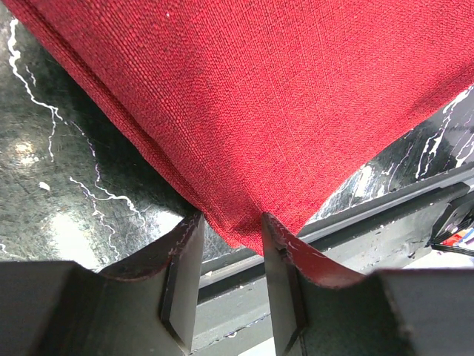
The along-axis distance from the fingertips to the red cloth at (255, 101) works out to 1.9 centimetres.
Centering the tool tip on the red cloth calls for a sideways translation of 0.9 centimetres right.
